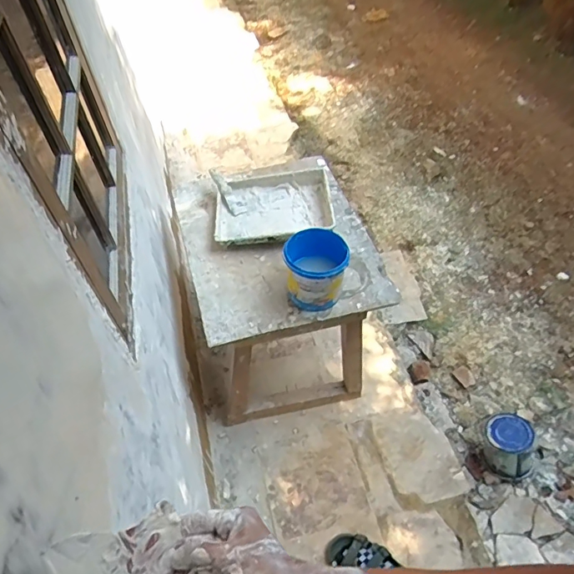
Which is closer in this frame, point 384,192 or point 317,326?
point 317,326

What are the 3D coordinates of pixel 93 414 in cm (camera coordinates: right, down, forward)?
(-25.0, 16.4, 61.5)

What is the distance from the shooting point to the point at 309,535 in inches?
54.37

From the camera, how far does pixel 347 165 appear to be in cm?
279.9

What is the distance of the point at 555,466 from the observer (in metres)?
1.68

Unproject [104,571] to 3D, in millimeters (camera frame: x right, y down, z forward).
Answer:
(-146, 227, 380)

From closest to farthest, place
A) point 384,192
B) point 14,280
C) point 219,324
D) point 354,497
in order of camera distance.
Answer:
1. point 14,280
2. point 219,324
3. point 354,497
4. point 384,192

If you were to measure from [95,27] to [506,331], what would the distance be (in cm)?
185.3

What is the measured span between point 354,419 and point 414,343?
1.674 feet

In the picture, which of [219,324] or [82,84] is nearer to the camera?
[82,84]

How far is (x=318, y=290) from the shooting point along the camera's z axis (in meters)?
1.19

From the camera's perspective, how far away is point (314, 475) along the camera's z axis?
1.52m

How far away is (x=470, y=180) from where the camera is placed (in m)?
2.68

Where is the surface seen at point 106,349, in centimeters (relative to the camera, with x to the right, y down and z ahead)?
(-27.9, 9.7, 73.4)

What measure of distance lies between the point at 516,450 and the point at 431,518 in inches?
13.87

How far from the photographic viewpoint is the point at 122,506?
653mm

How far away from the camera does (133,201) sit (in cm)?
123.9

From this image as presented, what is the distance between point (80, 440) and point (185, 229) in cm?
100.1

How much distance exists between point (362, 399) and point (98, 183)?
3.685 feet

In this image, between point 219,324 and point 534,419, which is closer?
point 219,324

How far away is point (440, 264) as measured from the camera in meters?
2.29

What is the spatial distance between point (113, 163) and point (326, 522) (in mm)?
1172

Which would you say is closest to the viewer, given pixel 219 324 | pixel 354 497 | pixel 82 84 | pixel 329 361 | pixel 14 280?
pixel 14 280
